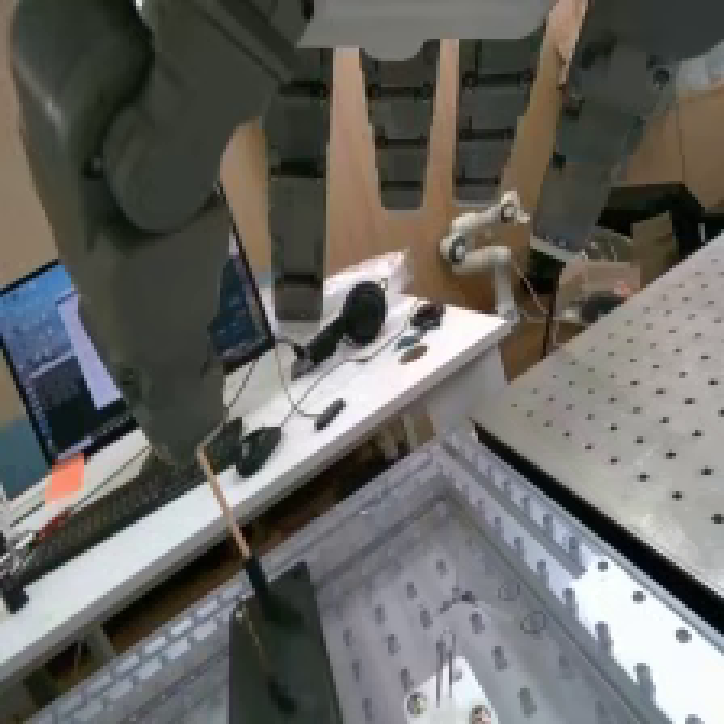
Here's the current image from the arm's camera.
Prompt: Quick one: the black headset at (363, 315) nearer the lens than point (479, 224)?
[a] Yes
[b] No
Response: [a] Yes

Prompt: Quick one: point (454, 321) nearer the lens than point (618, 434)?
[a] Yes
[b] No
Response: [b] No

Prompt: Quick one: point (699, 298) nearer the lens than the black plate at (311, 648)?
[a] Yes
[b] No
Response: [b] No

Prompt: Quick one: point (282, 360) nearer the lens than the keyboard at (111, 512)?
[a] No
[b] Yes
Response: [a] No

Prompt: Quick one: point (405, 256) nearer the lens than point (586, 625)?
[a] Yes
[b] No
Response: [b] No

